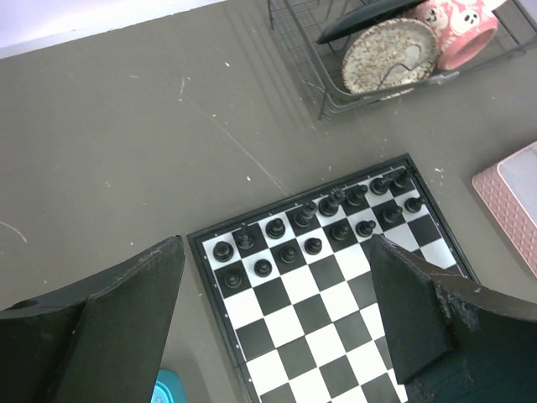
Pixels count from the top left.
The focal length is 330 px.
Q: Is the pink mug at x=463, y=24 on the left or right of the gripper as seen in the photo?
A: Right.
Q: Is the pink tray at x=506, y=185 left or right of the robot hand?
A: Right.
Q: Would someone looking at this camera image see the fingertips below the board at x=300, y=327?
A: No.
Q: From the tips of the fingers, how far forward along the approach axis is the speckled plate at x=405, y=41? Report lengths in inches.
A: 13.6in.
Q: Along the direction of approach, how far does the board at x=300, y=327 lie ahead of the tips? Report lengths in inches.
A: 2.0in.
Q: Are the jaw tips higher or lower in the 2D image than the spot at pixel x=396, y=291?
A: Higher.
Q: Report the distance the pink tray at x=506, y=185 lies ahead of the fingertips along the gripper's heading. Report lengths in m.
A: 0.206m.
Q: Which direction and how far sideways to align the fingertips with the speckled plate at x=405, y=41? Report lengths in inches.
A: 6.5in to the right.
